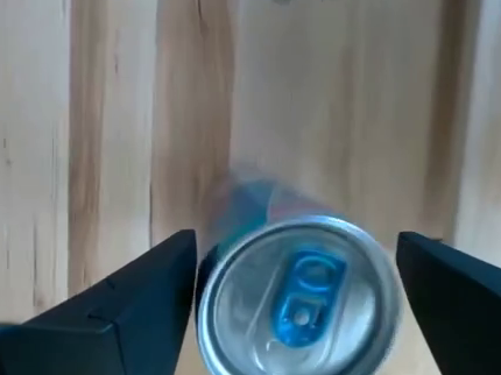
What is the current distance between the fingertips and the upright blue can at (296, 303)?
Answer:
0.018 m
